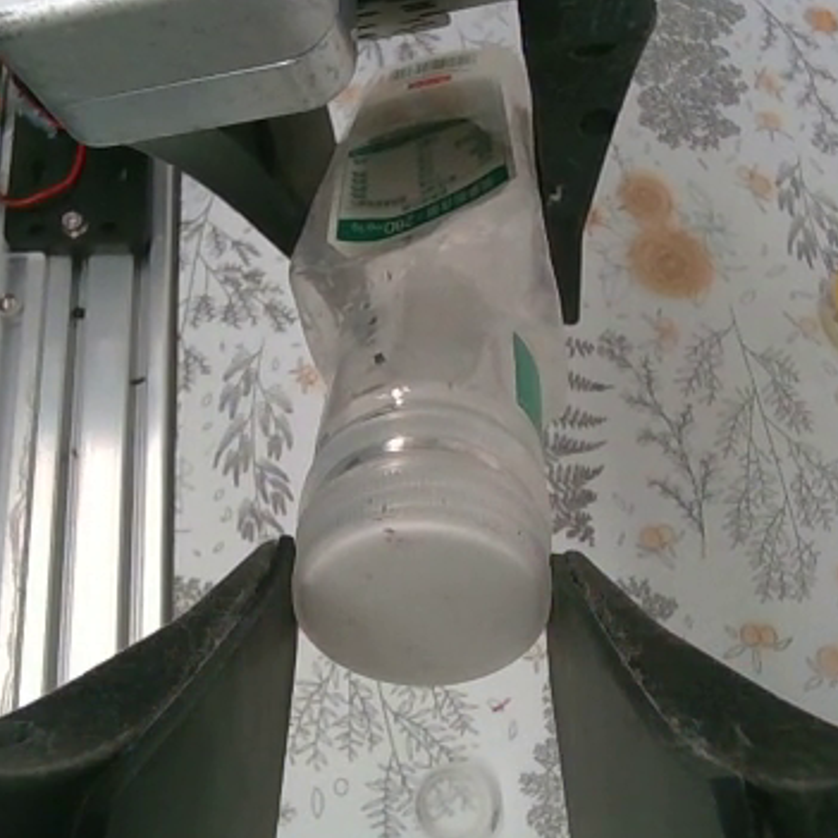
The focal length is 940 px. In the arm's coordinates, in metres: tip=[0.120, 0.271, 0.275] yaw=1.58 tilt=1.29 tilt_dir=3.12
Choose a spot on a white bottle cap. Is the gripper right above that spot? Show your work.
White bottle cap: at (411, 595)
Going straight down, the gripper lands at: (423, 568)
Error right in the image ≈ -0.003 m
Error up in the image ≈ -0.008 m
Image right, in the arm's axes = (cos(yaw), sin(yaw)) = (cos(1.58), sin(1.58)) = (-0.009, 1.000)
Image up, in the arm's axes = (-sin(yaw), cos(yaw)) = (-1.000, -0.009)
Move = error right × image right + error up × image up = -0.003 × (-0.009, 1.000) + (-0.008) × (-1.000, -0.009) = (0.008, -0.003) m
Target = tip + move = (0.120, 0.271) + (0.008, -0.003) = (0.128, 0.268) m
Distance to move = √(0.008² + (-0.003)²) = 0.009 m
Lined up (within 0.02 m)? 0.009 < 0.02, so yes
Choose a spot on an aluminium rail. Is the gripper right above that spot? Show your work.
Aluminium rail: at (25, 476)
Going straight down, the gripper lands at: (423, 568)
Error right in the image ≈ -0.162 m
Error up in the image ≈ 0.117 m
Image right, in the arm's axes = (cos(yaw), sin(yaw)) = (cos(1.58), sin(1.58)) = (-0.009, 1.000)
Image up, in the arm's axes = (-sin(yaw), cos(yaw)) = (-1.000, -0.009)
Move = error right × image right + error up × image up = -0.162 × (-0.009, 1.000) + 0.117 × (-1.000, -0.009) = (-0.116, -0.163) m
Target = tip + move = (0.120, 0.271) + (-0.116, -0.163) = (0.004, 0.108) m
Distance to move = √((-0.116)² + (-0.163)²) = 0.200 m
Lined up (within 0.02 m)? 0.200 ≥ 0.02, so no
